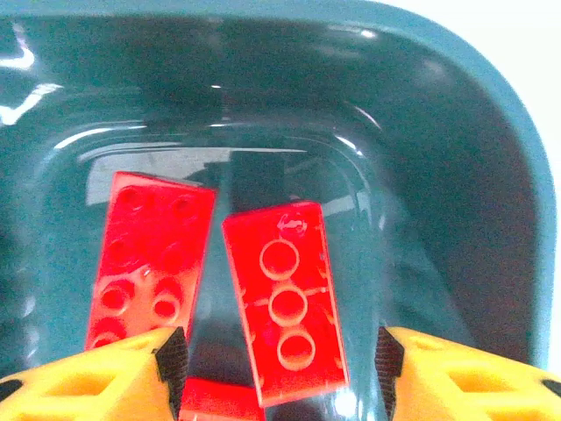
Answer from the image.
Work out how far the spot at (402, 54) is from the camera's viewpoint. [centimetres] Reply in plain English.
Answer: In camera coordinates, the spot at (402, 54) has a depth of 7.7 centimetres.
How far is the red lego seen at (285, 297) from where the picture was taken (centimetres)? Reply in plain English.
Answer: The camera sees the red lego seen at (285, 297) at a depth of 11.5 centimetres.
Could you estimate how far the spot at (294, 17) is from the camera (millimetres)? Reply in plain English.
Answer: The spot at (294, 17) sits 70 millimetres from the camera.
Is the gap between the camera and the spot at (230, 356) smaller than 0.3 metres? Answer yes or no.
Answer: yes
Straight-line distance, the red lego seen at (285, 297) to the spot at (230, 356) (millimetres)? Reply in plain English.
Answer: In the real scene, the red lego seen at (285, 297) and the spot at (230, 356) are separated by 45 millimetres, point to point.
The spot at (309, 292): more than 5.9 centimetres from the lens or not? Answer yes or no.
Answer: yes
